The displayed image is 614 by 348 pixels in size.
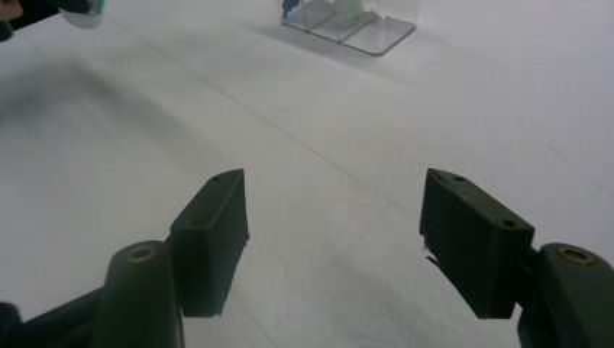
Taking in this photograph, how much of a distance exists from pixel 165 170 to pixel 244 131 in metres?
0.061

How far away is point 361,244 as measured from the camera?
0.161m

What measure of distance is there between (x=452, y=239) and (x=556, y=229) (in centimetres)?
10.5

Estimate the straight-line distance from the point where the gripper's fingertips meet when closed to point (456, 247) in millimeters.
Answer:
45

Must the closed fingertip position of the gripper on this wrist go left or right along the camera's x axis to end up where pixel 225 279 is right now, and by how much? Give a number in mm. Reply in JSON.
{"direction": "left", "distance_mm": 29}

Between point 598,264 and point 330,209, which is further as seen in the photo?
point 330,209

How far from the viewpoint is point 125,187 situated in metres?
0.215

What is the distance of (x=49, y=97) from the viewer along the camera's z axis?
309mm

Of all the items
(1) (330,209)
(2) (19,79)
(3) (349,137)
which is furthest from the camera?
(2) (19,79)

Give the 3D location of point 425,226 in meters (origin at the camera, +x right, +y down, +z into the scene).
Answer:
(0.036, 0.016, 0.097)

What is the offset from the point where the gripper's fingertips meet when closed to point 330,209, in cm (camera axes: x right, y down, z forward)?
(0.5, 1.4, 6.5)

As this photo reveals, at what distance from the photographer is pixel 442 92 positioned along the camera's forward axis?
0.221 meters

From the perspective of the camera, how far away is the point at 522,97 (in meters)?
0.205

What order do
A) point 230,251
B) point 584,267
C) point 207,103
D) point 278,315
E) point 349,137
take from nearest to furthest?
point 584,267
point 230,251
point 278,315
point 349,137
point 207,103

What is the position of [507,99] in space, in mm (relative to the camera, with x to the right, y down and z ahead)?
(133, -49, 206)

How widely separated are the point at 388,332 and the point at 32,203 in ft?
0.816

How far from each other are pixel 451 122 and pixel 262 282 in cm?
15.1

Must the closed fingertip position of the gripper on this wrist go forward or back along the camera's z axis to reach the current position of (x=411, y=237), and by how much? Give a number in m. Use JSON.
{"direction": "forward", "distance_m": 0.047}

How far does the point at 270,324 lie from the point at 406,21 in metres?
0.263

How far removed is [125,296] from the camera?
5.5 cm

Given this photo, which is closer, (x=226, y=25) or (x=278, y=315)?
(x=278, y=315)

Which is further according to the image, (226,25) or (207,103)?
(226,25)

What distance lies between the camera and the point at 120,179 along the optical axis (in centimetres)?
22.1

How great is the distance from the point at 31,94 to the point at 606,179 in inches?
18.45

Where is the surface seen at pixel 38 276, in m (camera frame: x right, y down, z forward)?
(-0.156, 0.060, 0.182)

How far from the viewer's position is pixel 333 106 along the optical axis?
0.756 feet

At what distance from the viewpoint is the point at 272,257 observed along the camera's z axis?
0.165 metres
